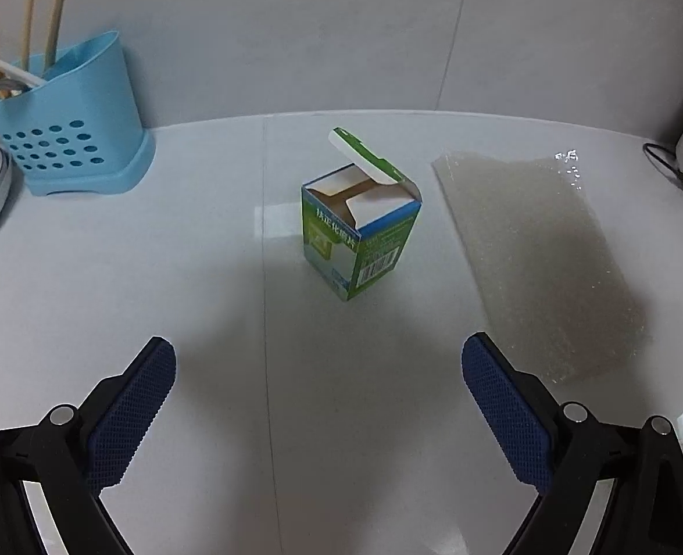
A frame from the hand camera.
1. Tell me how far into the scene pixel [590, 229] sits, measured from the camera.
~300 mm
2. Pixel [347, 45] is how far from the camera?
~286 mm
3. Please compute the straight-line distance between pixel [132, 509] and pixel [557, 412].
~231 mm
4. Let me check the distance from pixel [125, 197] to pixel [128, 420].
~271 mm
